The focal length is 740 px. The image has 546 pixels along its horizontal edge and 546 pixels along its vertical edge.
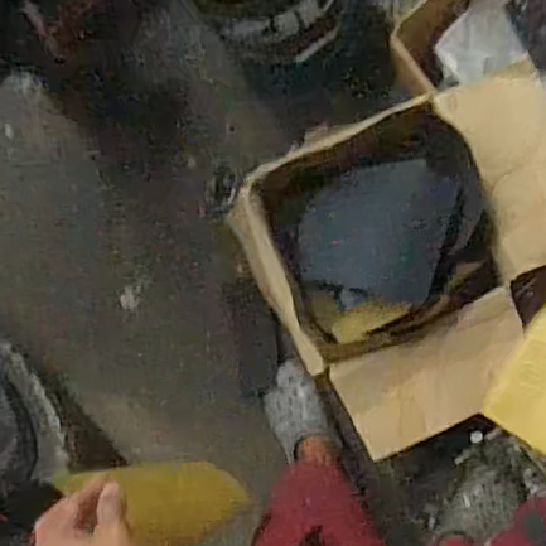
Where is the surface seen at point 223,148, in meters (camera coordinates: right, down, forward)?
(-0.087, -0.239, 1.537)

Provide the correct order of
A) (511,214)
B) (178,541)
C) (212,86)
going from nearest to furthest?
(178,541) < (511,214) < (212,86)

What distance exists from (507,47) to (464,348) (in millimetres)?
554

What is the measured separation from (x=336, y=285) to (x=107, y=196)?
1.680 ft

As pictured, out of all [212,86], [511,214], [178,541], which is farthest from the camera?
[212,86]

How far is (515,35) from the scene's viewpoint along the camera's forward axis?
1321mm

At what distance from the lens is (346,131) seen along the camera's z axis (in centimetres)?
131.0

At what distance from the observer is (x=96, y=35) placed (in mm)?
1597

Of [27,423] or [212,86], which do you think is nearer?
[27,423]

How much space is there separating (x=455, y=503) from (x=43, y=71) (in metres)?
1.144

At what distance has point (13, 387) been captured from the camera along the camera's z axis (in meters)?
1.300

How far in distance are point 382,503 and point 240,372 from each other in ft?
1.219

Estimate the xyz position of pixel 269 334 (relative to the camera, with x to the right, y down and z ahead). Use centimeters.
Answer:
(-0.2, 12.2, 141.9)

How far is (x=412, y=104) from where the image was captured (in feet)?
4.055

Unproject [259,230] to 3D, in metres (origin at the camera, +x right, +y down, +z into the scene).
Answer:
(-0.017, -0.067, 1.284)

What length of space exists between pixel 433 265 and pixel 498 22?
44.4 cm

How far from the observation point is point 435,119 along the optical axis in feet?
4.001

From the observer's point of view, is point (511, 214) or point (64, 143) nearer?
point (511, 214)

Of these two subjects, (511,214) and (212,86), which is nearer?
(511,214)

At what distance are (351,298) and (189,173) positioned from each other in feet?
1.386

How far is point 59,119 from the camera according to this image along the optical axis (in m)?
1.594

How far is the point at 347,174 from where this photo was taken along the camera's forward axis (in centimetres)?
132.4

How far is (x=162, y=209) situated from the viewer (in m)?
1.541
